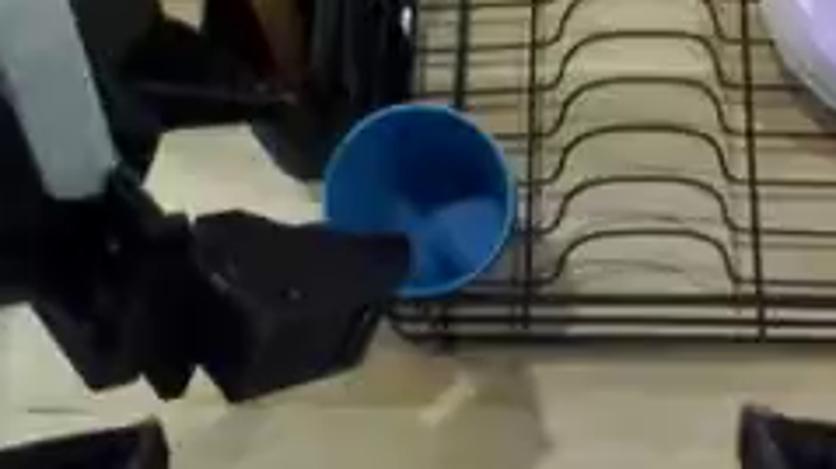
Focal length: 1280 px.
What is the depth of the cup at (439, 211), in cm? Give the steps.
Actual size: about 8.5 cm
Opposite edges: (355, 123), (493, 267)
Size in the image = sqrt((493 - 355)^2 + (267 - 123)^2) = 199 px
Distance from the camera = focal length * actual size / size in the image = 1280 * 8.5 / 199 = 54.7 cm
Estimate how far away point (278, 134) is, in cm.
58.6
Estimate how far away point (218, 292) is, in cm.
36.0
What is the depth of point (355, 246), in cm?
39.9
